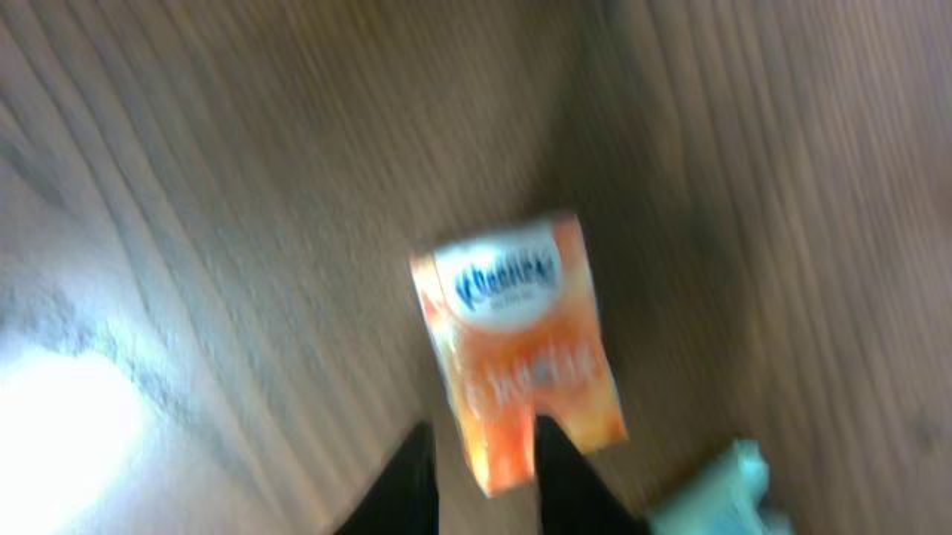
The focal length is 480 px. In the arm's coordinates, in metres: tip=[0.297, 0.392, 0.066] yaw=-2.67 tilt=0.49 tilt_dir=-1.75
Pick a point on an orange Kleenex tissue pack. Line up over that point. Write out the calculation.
Orange Kleenex tissue pack: at (503, 283)
Spot straight below the gripper: (406, 359)
Error right in the picture ≈ 0.022 m
Error up in the picture ≈ 0.028 m
Picture right, in the arm's axes = (cos(yaw), sin(yaw)) = (cos(-2.67), sin(-2.67)) = (-0.891, -0.454)
Picture up, in the arm's axes = (-sin(yaw), cos(yaw)) = (0.454, -0.891)
Move = error right × picture right + error up × picture up = 0.022 × (-0.891, -0.454) + 0.028 × (0.454, -0.891) = (-0.007, -0.035) m
Target = tip + move = (0.297, 0.392) + (-0.007, -0.035) = (0.290, 0.357) m
Distance to move = √((-0.007)² + (-0.035)²) = 0.036 m
Lined up before the move (within 0.02 m)? 0.036 ≥ 0.02, so no
